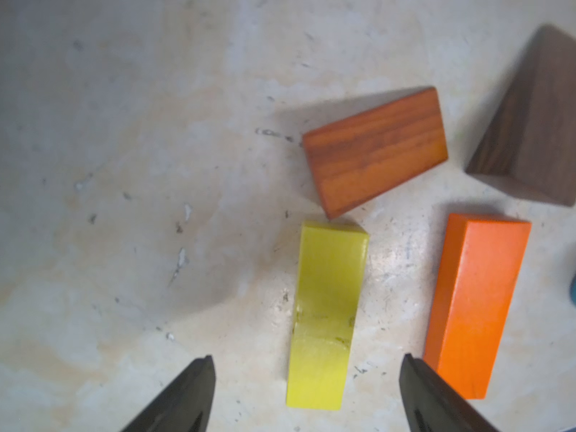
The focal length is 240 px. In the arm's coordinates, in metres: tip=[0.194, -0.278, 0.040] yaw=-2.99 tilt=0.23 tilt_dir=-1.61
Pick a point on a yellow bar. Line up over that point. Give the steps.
Yellow bar: pixel (326, 314)
Going straight down, the gripper lands at: (299, 346)
Error right in the picture ≈ 0.011 m
Error up in the picture ≈ 0.015 m
Picture right, in the arm's axes = (cos(yaw), sin(yaw)) = (cos(-2.99), sin(-2.99)) = (-0.989, -0.151)
Picture up, in the arm's axes = (-sin(yaw), cos(yaw)) = (0.151, -0.989)
Move = error right × picture right + error up × picture up = 0.011 × (-0.989, -0.151) + 0.015 × (0.151, -0.989) = (-0.009, -0.016) m
Goal = tip + move = (0.194, -0.278) + (-0.009, -0.016) = (0.185, -0.294) m
Length of the move = √((-0.009)² + (-0.016)²) = 0.018 m
Lined up before moving (within 0.02 m)? 0.018 < 0.02, so yes
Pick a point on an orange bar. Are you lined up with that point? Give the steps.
Orange bar: pixel (477, 302)
Going straight down, the gripper lands at: (299, 346)
Error right in the picture ≈ 0.079 m
Error up in the picture ≈ 0.015 m
Picture right, in the arm's axes = (cos(yaw), sin(yaw)) = (cos(-2.99), sin(-2.99)) = (-0.989, -0.151)
Picture up, in the arm's axes = (-sin(yaw), cos(yaw)) = (0.151, -0.989)
Move = error right × picture right + error up × picture up = 0.079 × (-0.989, -0.151) + 0.015 × (0.151, -0.989) = (-0.076, -0.027) m
Goal = tip + move = (0.194, -0.278) + (-0.076, -0.027) = (0.118, -0.305) m
Length of the move = √((-0.076)² + (-0.027)²) = 0.081 m
Lined up (within 0.02 m)? 0.081 ≥ 0.02, so no
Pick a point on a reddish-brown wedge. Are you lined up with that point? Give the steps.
Reddish-brown wedge: pixel (374, 151)
Going straight down, the gripper lands at: (299, 346)
Error right in the picture ≈ 0.028 m
Error up in the picture ≈ 0.076 m
Picture right, in the arm's axes = (cos(yaw), sin(yaw)) = (cos(-2.99), sin(-2.99)) = (-0.989, -0.151)
Picture up, in the arm's axes = (-sin(yaw), cos(yaw)) = (0.151, -0.989)
Move = error right × picture right + error up × picture up = 0.028 × (-0.989, -0.151) + 0.076 × (0.151, -0.989) = (-0.016, -0.079) m
Goal = tip + move = (0.194, -0.278) + (-0.016, -0.079) = (0.178, -0.357) m
Length of the move = √((-0.016)² + (-0.079)²) = 0.081 m
Lined up (within 0.02 m)? 0.081 ≥ 0.02, so no
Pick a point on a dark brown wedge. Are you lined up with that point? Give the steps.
Dark brown wedge: pixel (544, 119)
Going straight down, the gripper lands at: (299, 346)
Error right in the picture ≈ 0.092 m
Error up in the picture ≈ 0.087 m
Picture right, in the arm's axes = (cos(yaw), sin(yaw)) = (cos(-2.99), sin(-2.99)) = (-0.989, -0.151)
Picture up, in the arm's axes = (-sin(yaw), cos(yaw)) = (0.151, -0.989)
Move = error right × picture right + error up × picture up = 0.092 × (-0.989, -0.151) + 0.087 × (0.151, -0.989) = (-0.078, -0.100) m
Goal = tip + move = (0.194, -0.278) + (-0.078, -0.100) = (0.116, -0.378) m
Length of the move = √((-0.078)² + (-0.100)²) = 0.127 m
Lined up (within 0.02 m)? 0.127 ≥ 0.02, so no
